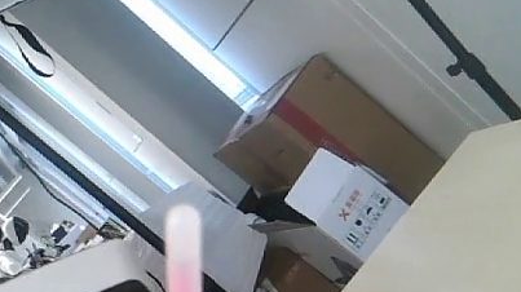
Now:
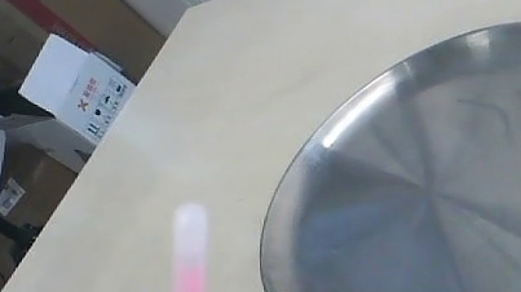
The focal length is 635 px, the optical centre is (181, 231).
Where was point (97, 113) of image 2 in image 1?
[358, 223]
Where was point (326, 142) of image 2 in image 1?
out of view
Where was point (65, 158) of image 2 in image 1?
[319, 263]
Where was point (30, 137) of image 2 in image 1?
[288, 241]
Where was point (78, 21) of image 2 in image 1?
[346, 135]
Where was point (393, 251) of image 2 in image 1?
out of view
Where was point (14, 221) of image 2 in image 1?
out of view
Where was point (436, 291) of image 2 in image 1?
out of view
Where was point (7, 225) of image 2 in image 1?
out of view
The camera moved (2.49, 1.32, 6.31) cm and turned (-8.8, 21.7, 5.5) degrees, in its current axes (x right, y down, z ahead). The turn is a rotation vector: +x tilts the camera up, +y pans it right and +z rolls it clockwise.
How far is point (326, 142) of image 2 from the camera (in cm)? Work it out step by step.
Same point in image 1: out of view, so can't triangulate
Depth by eye ≈ 52.9 cm
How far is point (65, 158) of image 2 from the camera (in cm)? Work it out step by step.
Same point in image 1: (319, 263)
Lens distortion: small
Corrected for the turn = (319, 263) rotated by (8.8, -21.7, -5.5) degrees = (73, 163)
Disparity in x = 73 − 65 = 8 px, too small to triangulate
Depth by eye ≈ 261.5 cm
